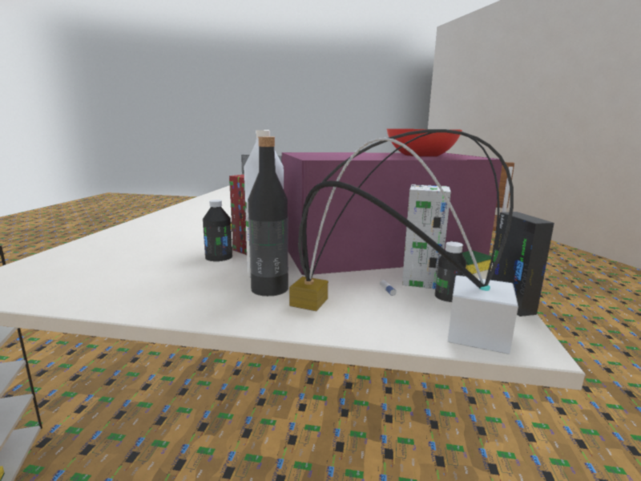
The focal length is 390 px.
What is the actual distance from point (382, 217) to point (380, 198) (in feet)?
0.15

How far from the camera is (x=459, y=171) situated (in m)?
0.90

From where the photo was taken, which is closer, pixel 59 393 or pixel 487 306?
pixel 487 306

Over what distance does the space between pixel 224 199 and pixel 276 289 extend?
3.612ft

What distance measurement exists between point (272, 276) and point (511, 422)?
1257mm

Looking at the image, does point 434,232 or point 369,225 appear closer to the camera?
point 434,232

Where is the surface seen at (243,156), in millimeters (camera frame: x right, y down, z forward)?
(-471, -510, 2350)

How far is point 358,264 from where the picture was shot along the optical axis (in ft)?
2.94

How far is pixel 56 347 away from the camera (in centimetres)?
191.3

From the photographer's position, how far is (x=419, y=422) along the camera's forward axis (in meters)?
1.46

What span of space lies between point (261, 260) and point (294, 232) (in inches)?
8.01

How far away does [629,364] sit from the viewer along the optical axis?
185.2cm

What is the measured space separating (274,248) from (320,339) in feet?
0.68

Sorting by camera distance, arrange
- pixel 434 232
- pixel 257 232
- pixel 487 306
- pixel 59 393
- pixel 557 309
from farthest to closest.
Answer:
pixel 557 309, pixel 59 393, pixel 434 232, pixel 257 232, pixel 487 306

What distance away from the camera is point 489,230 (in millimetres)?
963

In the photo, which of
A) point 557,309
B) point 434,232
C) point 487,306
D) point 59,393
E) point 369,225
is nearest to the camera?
point 487,306

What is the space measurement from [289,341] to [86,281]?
498mm

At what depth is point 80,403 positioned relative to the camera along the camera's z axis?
1531mm

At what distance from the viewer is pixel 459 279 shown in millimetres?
641

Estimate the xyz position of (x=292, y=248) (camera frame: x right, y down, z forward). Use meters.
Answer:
(-0.071, 0.021, 0.969)

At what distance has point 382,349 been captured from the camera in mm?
579

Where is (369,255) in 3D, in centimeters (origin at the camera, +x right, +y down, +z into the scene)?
(11.4, 3.4, 89.6)
